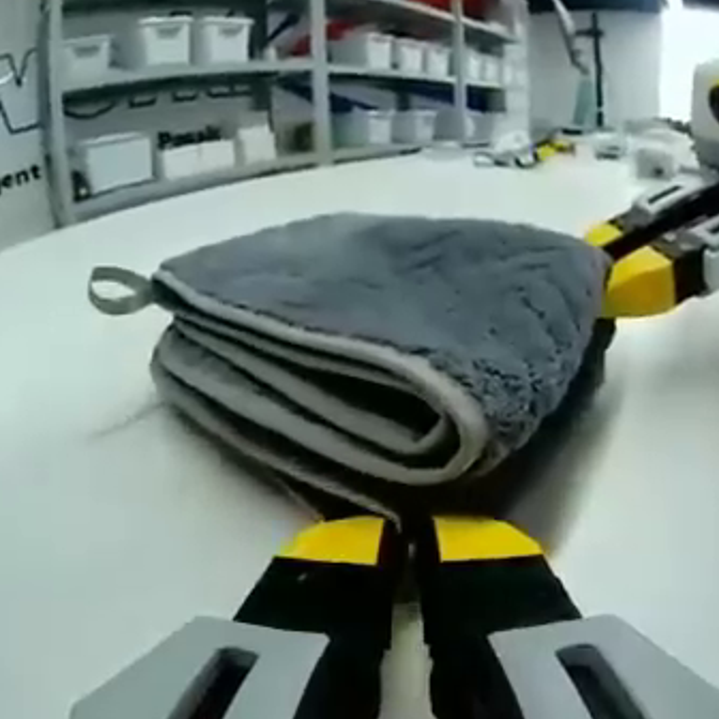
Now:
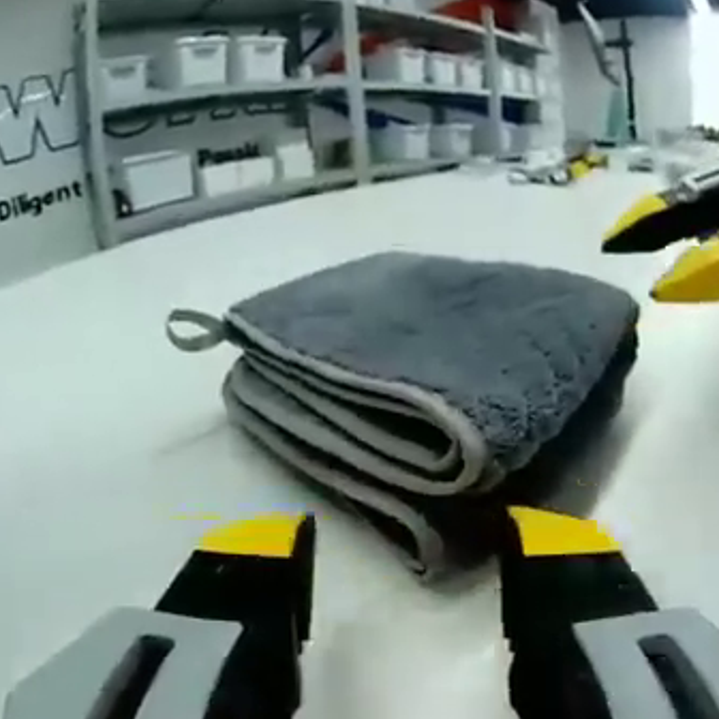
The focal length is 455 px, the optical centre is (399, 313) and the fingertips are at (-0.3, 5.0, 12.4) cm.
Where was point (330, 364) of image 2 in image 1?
[278, 322]
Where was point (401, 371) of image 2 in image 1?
[368, 329]
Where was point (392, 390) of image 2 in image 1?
[359, 352]
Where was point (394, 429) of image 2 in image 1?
[360, 401]
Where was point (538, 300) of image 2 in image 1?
[518, 256]
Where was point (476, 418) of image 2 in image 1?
[472, 386]
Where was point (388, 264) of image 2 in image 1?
[343, 224]
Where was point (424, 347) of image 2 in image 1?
[392, 304]
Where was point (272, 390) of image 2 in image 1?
[206, 357]
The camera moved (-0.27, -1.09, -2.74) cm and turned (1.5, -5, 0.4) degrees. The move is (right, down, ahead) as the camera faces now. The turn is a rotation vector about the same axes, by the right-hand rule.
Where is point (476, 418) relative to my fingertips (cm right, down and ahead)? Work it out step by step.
In image 1: (472, 386)
Lens distortion: too large to triangulate
Depth by eye ~ 13.0 cm
Right of the camera = (x - centre x) * depth / focal length = (476 - 399) * 13.0 / 455 = 2.2 cm
Down from the camera = (y - centre y) * depth / focal length = (418 - 313) * 13.0 / 455 = 3.0 cm
Offset = (right, down, depth) - fingertips = (2.2, 3.0, 13.0) - (-0.3, 5.0, 12.4) = (2.5, -2.0, 0.6) cm
Between the fingers? no
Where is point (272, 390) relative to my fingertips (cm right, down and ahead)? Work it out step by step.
In image 1: (206, 357)
Lens distortion: too large to triangulate
Depth by eye ~ 21.2 cm
Right of the camera ~ -6.2 cm
Down from the camera ~ 3.7 cm
Offset = (right, down, depth) - fingertips = (-6.2, 3.7, 21.2) - (-0.3, 5.0, 12.4) = (-5.9, -1.3, 8.8) cm
Between the fingers? no
